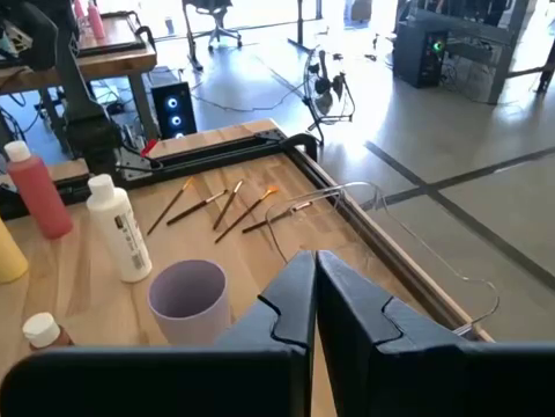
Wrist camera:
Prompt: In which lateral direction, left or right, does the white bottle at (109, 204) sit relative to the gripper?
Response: left

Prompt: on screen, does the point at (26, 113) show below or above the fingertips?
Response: above

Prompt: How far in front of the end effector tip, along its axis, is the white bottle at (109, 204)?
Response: about 33.8 cm

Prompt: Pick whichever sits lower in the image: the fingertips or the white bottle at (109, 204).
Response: the fingertips

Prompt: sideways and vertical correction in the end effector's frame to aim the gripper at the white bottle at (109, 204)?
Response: left 22.9 cm, down 10.7 cm

